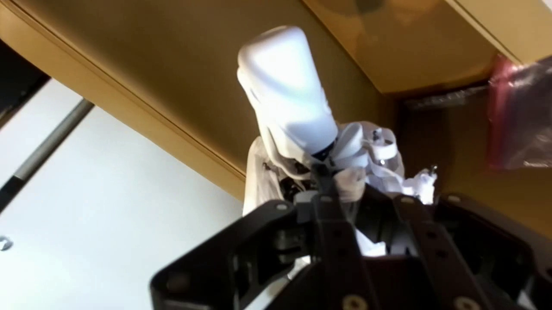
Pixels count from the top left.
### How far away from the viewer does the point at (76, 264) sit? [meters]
About 1.253 meters.

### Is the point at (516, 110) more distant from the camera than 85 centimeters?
no

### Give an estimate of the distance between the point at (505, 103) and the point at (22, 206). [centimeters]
About 144.1 centimeters.

